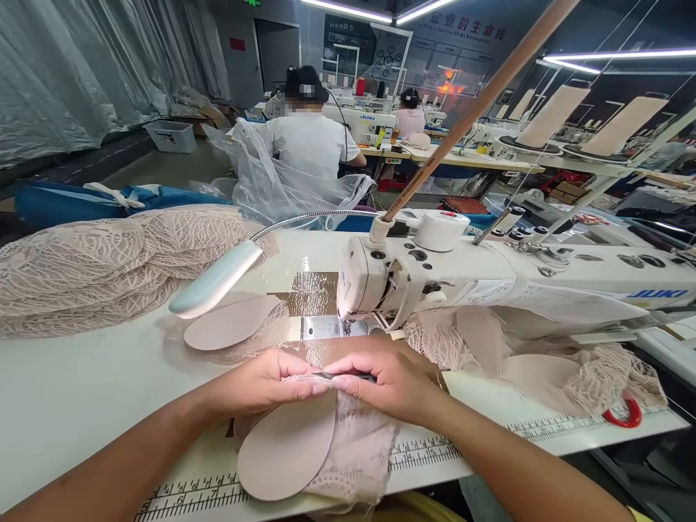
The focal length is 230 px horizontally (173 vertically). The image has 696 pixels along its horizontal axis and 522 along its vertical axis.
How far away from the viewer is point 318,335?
34.1cm

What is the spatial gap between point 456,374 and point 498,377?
6.2 centimetres

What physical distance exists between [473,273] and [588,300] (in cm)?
16.3

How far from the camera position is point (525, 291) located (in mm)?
210

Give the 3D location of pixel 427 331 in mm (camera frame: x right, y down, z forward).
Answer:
(121, 140, 334)

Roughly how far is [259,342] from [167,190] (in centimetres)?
44.1

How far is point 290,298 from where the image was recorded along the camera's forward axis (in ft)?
1.254

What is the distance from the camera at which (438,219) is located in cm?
19.2

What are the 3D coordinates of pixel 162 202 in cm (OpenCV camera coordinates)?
(-37.2, -15.4, 47.0)

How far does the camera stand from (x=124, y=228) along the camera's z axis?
34.4cm

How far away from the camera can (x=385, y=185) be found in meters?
2.335

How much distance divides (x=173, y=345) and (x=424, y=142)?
5.837 ft

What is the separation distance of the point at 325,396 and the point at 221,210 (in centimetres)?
40.3

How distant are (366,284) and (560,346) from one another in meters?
0.389

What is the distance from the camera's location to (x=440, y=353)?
1.025 ft

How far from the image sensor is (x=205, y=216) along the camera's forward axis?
1.258 feet

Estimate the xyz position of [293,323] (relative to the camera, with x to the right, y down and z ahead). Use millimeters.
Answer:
(-82, 126, 349)

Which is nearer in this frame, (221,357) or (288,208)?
(221,357)

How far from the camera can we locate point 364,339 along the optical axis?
34.6 cm
